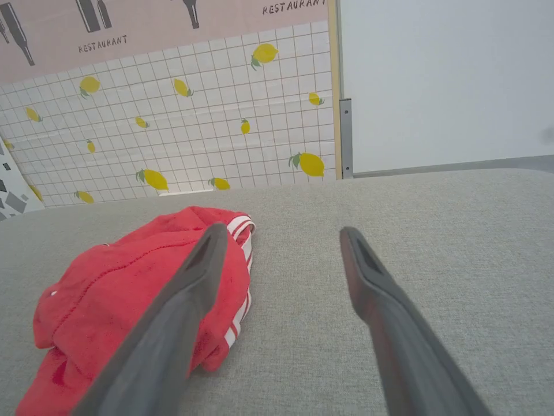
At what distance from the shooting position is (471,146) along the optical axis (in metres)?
1.06

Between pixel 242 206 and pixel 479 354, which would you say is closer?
pixel 479 354

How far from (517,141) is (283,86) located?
0.90m

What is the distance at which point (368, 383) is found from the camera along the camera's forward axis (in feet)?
0.61

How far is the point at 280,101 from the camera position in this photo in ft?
2.90

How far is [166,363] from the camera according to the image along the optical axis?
0.06 meters

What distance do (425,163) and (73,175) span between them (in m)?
1.39

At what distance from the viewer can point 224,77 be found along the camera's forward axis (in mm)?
866

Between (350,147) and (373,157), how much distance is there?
0.362 ft

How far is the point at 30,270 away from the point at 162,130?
71.2 centimetres

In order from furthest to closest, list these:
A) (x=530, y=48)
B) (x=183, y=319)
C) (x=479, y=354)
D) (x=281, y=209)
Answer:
(x=530, y=48) → (x=281, y=209) → (x=479, y=354) → (x=183, y=319)

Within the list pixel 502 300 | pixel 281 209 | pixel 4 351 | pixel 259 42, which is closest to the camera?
pixel 502 300

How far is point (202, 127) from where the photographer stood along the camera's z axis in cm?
95.2

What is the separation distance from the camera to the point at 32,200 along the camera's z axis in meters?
1.19

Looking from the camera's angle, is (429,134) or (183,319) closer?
(183,319)

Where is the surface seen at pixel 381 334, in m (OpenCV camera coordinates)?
(0.027, 0.032, 0.073)

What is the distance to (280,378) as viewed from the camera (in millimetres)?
199

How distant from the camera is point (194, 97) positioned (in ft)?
2.97

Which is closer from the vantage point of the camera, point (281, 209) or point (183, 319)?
point (183, 319)

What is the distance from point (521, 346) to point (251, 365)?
0.631 feet

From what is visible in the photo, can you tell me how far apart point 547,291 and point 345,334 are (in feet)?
0.58

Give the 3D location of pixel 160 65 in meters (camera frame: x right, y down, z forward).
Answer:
(-0.358, -0.441, 0.867)

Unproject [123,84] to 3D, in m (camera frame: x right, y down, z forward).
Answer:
(-0.496, -0.402, 0.905)
